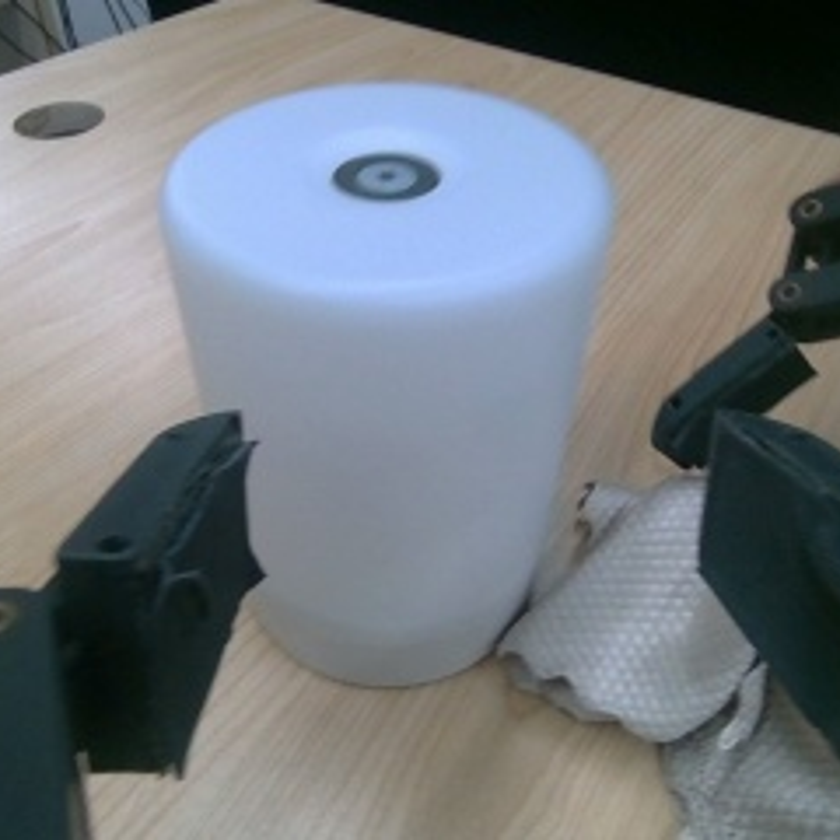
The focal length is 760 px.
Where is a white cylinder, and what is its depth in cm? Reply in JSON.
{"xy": [386, 211], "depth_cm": 13.1}
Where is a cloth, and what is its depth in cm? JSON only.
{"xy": [628, 649], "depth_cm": 17.8}
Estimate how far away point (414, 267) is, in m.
0.12
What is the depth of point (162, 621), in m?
0.07
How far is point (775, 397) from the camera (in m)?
0.18
